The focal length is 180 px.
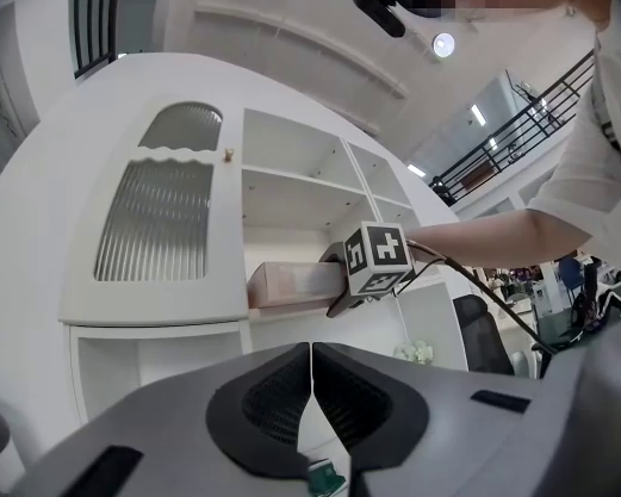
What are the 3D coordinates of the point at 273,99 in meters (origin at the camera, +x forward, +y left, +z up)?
(1.071, 0.266, 1.068)

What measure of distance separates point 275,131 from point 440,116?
5.68 m

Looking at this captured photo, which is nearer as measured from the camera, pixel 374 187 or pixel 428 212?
pixel 374 187

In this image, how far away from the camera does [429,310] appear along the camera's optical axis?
612 millimetres

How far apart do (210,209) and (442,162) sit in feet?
22.11

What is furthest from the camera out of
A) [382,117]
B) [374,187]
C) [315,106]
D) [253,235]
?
[382,117]

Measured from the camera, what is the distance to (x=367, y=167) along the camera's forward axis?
2.648ft

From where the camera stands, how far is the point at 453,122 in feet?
11.95

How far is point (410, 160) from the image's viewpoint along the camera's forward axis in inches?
185.57

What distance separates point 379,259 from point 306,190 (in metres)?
0.33

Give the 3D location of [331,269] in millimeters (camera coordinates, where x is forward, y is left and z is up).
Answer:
(312, -38, -38)

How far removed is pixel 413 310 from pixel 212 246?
30.32 inches

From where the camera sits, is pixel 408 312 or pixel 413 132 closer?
pixel 408 312

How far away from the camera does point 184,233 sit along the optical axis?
24.9cm

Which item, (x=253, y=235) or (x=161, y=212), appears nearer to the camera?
(x=161, y=212)

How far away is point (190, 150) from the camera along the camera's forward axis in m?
0.31

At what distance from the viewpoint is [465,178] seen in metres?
3.49

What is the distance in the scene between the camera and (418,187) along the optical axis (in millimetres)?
1587

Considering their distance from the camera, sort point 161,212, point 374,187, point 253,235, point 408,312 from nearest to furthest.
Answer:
point 161,212 < point 253,235 < point 408,312 < point 374,187

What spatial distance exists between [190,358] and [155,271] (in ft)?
0.90

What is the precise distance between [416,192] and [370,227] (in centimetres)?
162.3

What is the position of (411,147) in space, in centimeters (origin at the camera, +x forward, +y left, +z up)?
(439.5, -288.8, 294.4)

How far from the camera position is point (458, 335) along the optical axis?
501mm
